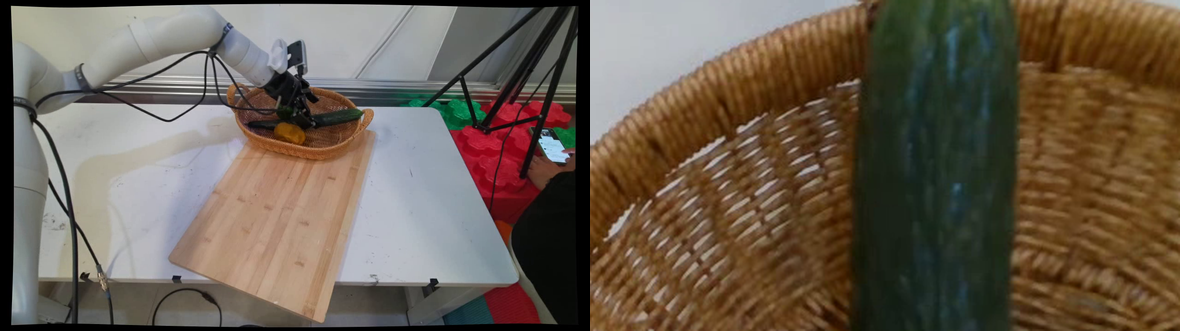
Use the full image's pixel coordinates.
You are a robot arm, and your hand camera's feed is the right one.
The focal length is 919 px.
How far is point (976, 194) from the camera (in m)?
0.212
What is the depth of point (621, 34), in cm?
40.0
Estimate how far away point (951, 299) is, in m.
0.209
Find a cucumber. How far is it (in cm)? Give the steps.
Position in the image: (936, 273)
Endpoints: (853, 245), (1010, 246)
Span in pixels = sqrt((1010 - 853)^2 + (246 - 245)^2) = 157 px
Physical span: about 3.7 cm
Depth = focal length * physical span / span in pixels = 919 * 3.7 / 157 = 21.7 cm
